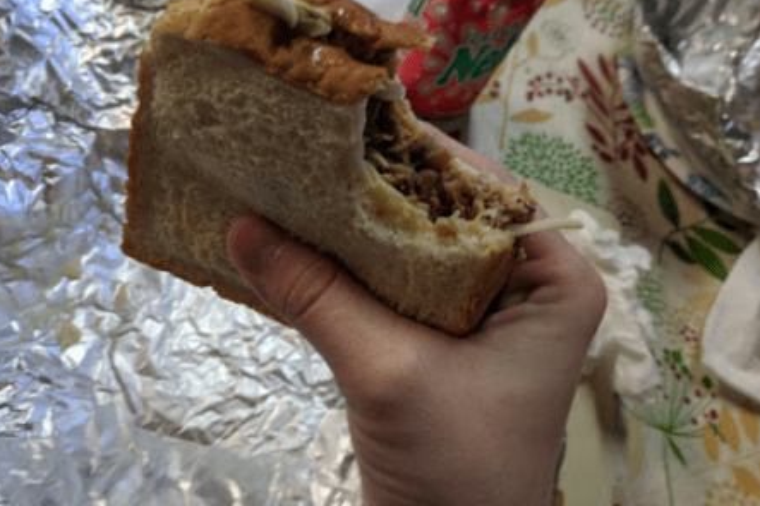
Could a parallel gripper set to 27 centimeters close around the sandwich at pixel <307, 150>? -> Yes
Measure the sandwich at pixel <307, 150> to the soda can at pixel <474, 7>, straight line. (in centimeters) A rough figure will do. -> 14
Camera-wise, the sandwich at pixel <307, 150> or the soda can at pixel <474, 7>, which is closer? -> sandwich
